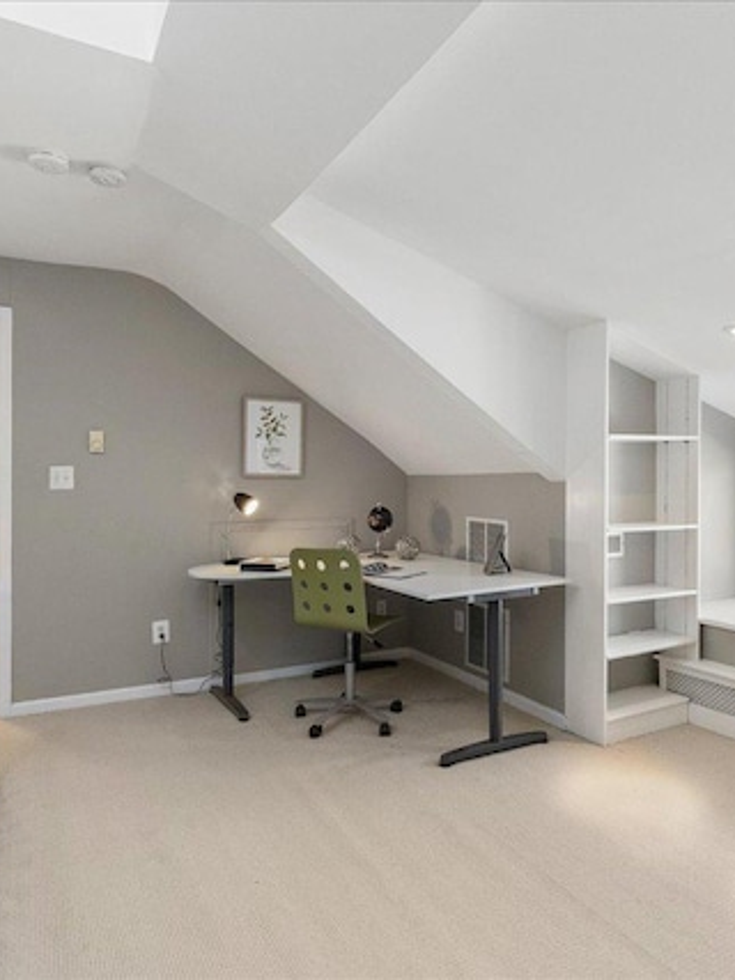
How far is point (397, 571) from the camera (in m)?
3.623
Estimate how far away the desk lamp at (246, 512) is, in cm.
390.8
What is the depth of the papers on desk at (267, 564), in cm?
371.8
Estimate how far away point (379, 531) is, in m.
4.180
